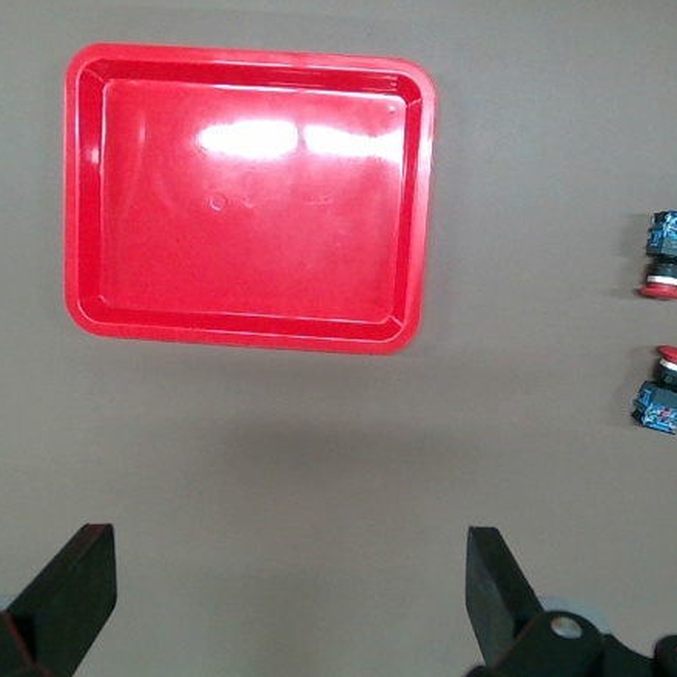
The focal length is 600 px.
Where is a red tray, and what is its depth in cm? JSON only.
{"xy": [249, 187], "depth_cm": 56.8}
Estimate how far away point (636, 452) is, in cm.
59.6
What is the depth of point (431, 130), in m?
0.532
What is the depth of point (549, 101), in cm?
55.1
